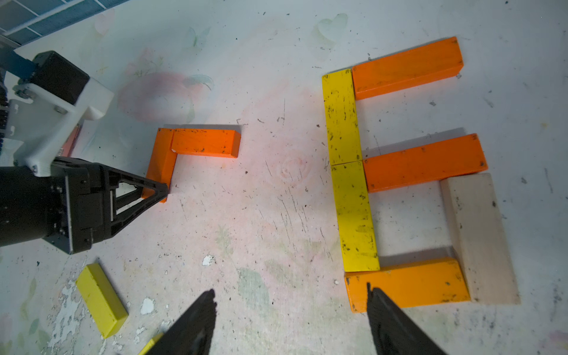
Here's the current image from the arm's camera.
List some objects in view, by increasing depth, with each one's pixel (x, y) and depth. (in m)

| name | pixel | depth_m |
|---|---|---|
| beige wooden block | [473, 215] | 0.155 |
| yellow wooden block | [356, 229] | 0.177 |
| yellow wooden block | [344, 144] | 0.192 |
| yellow wooden block | [104, 305] | 0.251 |

